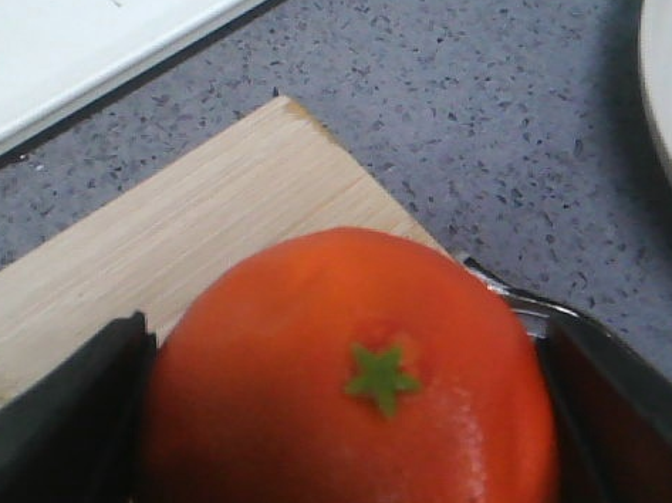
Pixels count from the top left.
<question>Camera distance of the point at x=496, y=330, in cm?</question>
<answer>approximately 10.5 cm</answer>
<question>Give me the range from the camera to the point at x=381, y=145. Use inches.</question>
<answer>approximately 7.8 in</answer>
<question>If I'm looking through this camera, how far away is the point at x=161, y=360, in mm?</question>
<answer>approximately 107 mm</answer>
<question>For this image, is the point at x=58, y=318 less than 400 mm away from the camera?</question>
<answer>yes</answer>
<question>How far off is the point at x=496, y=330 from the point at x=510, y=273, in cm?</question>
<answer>approximately 8.0 cm</answer>
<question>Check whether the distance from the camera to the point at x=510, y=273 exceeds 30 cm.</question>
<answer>no</answer>
